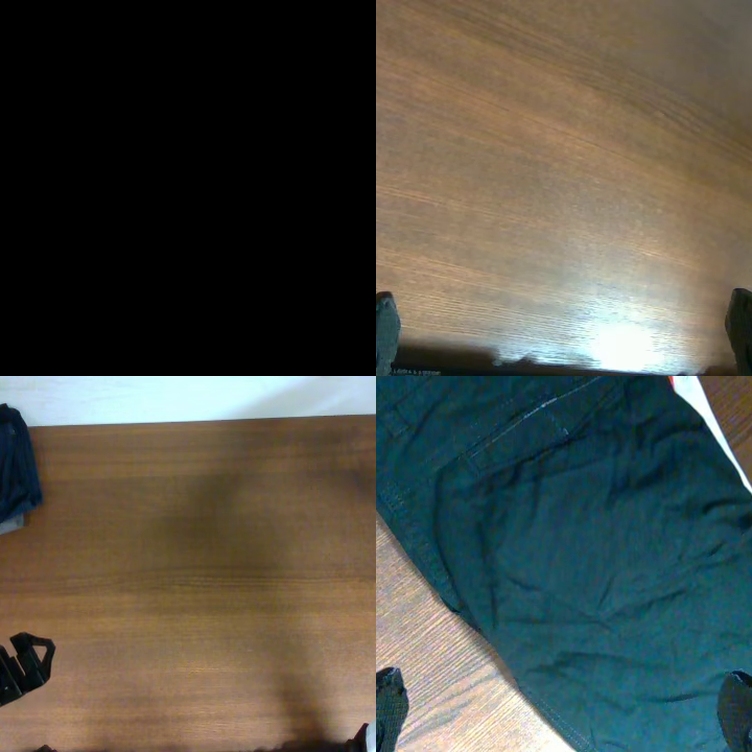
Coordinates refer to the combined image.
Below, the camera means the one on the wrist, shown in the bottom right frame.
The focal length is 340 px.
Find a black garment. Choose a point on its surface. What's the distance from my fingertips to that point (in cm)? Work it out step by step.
Where the fingertips would meet: at (561, 687), depth ≈ 9.5 cm
Black garment: at (596, 555), depth ≈ 27.3 cm
Ahead = object depth - fingertip depth = 27.3 - 9.5 = 17.8 cm
Right of the fingertips ≈ 2.7 cm
Down from the fingertips ≈ -4.1 cm
Straight-line distance = √(ahead² + right² + down²) = √(17.8² + 2.7² + (-4.1)²) = 18.5 cm
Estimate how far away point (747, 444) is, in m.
0.345
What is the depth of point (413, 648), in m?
0.253
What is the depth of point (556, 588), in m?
0.266
